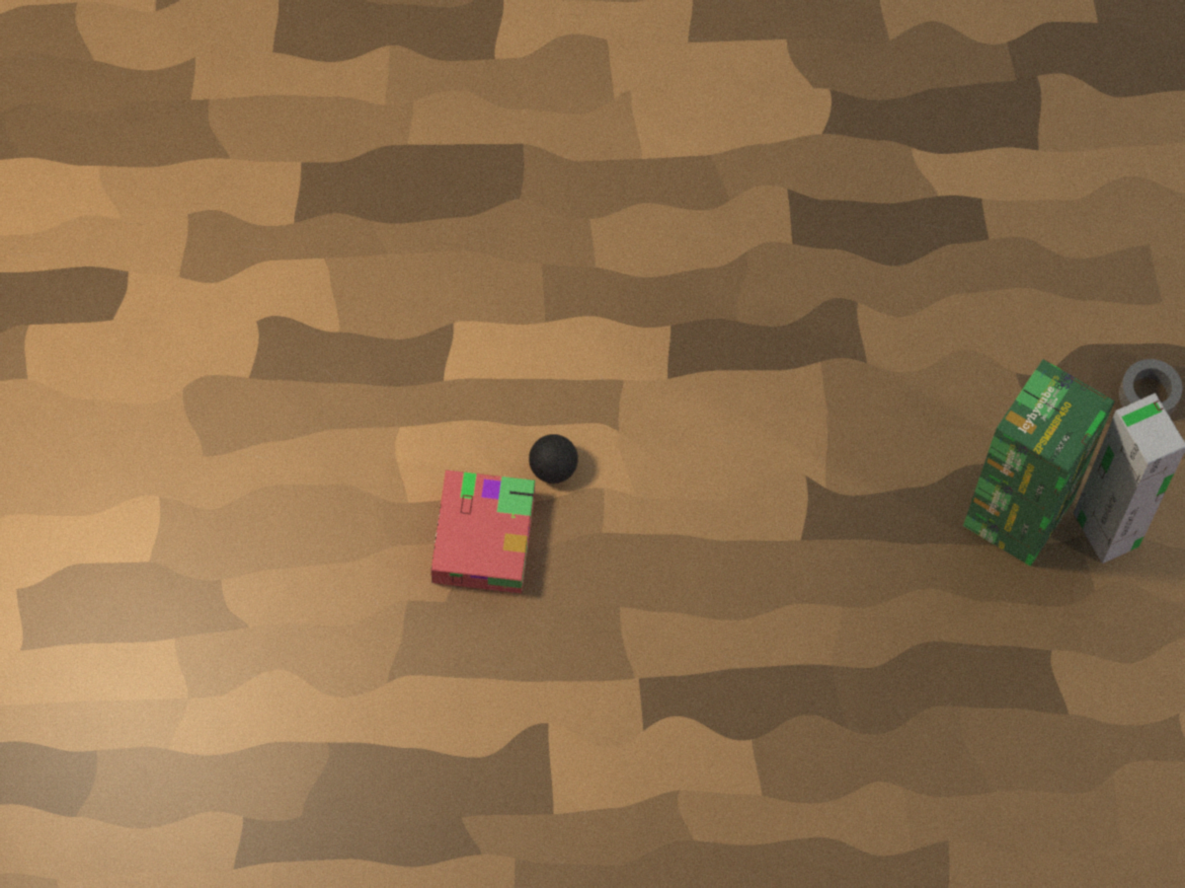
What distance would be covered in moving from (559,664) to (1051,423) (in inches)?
16.99

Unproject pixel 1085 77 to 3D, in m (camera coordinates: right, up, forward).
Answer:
(0.421, 0.313, 2.762)

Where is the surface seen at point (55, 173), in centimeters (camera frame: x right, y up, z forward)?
(-44.9, 22.7, 270.2)

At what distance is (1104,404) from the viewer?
242.4 centimetres

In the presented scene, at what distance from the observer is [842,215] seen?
8.868 feet

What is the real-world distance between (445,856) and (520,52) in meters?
0.71

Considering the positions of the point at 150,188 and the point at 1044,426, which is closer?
the point at 1044,426

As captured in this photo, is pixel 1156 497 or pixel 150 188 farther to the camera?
pixel 150 188

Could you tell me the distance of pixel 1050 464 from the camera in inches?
94.90

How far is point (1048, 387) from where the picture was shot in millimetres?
2429

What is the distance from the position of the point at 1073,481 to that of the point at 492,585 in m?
0.46

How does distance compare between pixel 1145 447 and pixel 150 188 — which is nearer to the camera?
pixel 1145 447

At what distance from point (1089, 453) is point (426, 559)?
0.53 m

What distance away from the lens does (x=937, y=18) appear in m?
2.78

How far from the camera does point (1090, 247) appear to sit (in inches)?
106.16

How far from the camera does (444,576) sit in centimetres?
254.6

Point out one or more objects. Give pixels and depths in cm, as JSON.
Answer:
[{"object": "ball", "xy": [553, 459], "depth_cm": 256.7}]

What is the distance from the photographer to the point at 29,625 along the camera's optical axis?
2.54 metres
